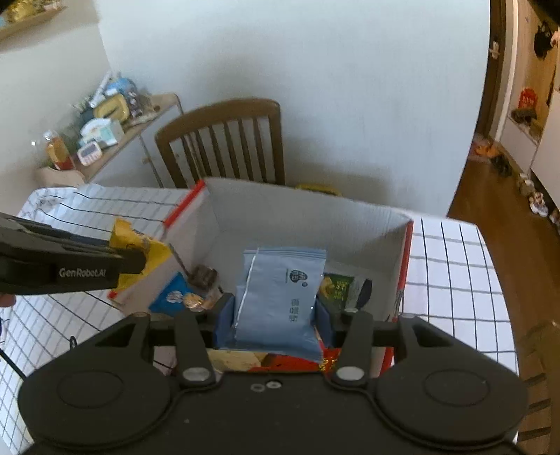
- What's the z-distance of the blue pouch at column 280, row 294 from the camera? Answer in centimeters.
- 13.8cm
- How far into the scene is pixel column 223, row 134, counting from the camera? Answer in centimeters.
- 91.3cm
- Seen from the camera, which is farther off, pixel column 372, row 406 or pixel column 428, row 143?
- Pixel column 428, row 143
- Kindly provide the distance between the blue pouch at column 280, row 294 and pixel column 375, row 288. Answer in centimeters.
- 22.9cm
- Along the viewing direction, how far away is pixel column 216, row 104? Answer in centimeters.
- 81.0cm
